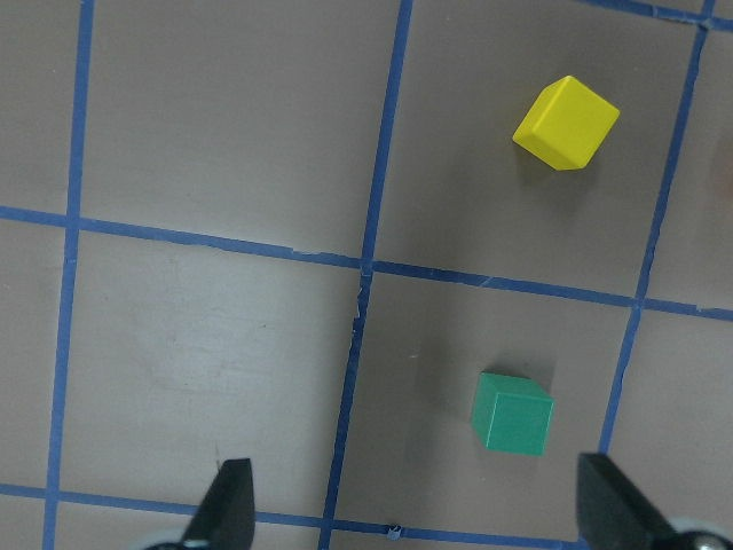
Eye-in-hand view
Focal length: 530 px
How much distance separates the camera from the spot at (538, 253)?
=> The depth is 45.5 cm.
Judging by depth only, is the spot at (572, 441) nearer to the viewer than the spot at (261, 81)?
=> no
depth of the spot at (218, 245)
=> The depth is 43.7 cm.
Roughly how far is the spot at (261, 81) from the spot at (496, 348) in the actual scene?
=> Roughly 29.6 cm in a straight line.
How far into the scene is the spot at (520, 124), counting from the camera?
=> About 43.4 cm.
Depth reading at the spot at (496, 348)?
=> Estimated at 46.6 cm.
